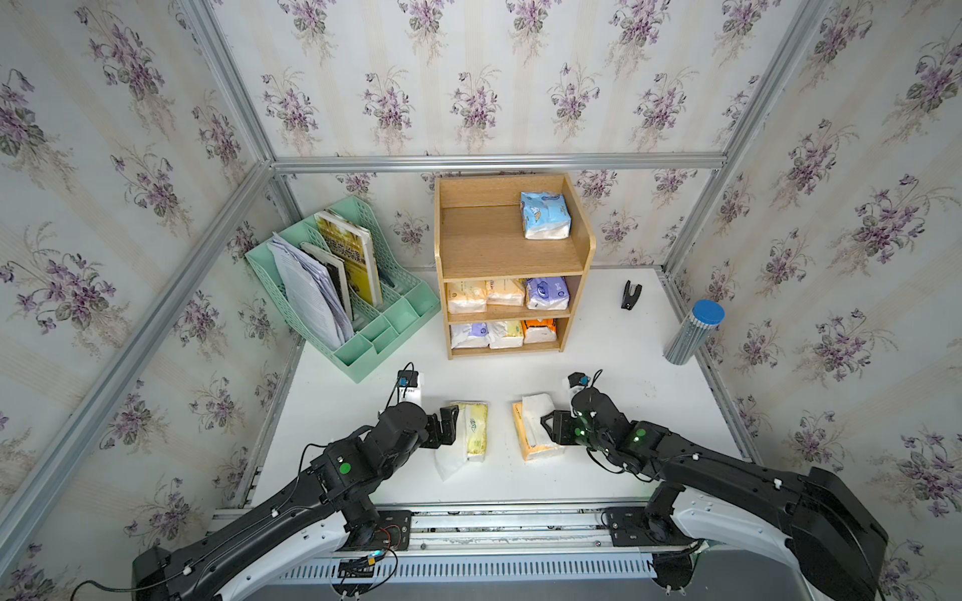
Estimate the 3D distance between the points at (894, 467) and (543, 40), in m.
1.022
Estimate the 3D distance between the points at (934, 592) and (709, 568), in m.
0.301
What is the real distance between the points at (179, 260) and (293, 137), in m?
0.414
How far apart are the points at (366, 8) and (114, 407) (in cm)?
82.7
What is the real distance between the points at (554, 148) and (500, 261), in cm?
39.0
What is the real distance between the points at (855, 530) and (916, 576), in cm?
32.1
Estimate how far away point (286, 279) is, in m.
0.951
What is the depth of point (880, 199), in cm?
62.8
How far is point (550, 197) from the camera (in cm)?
88.0
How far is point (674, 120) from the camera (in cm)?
91.4
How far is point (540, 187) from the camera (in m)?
0.894
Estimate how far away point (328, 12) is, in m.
0.741
